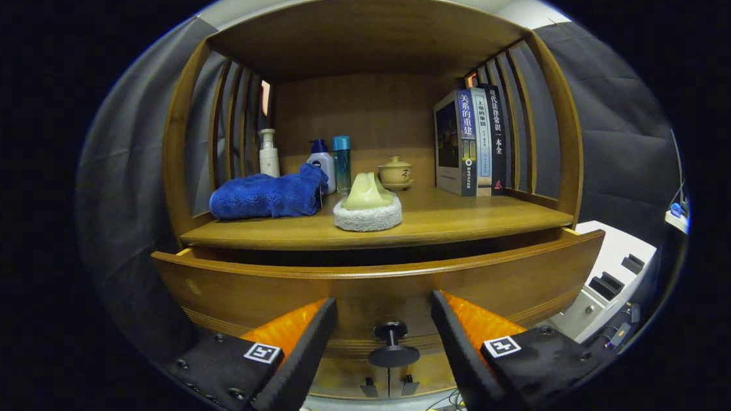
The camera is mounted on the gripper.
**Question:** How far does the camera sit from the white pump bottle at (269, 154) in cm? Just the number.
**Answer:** 44.0

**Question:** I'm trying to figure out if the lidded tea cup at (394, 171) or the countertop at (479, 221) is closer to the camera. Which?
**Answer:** countertop

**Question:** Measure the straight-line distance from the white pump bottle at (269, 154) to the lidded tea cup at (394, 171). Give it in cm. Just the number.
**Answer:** 28.9

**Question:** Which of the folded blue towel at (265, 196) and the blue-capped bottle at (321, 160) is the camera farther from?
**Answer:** blue-capped bottle

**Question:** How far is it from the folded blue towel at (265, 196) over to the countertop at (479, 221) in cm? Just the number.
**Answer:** 27.0

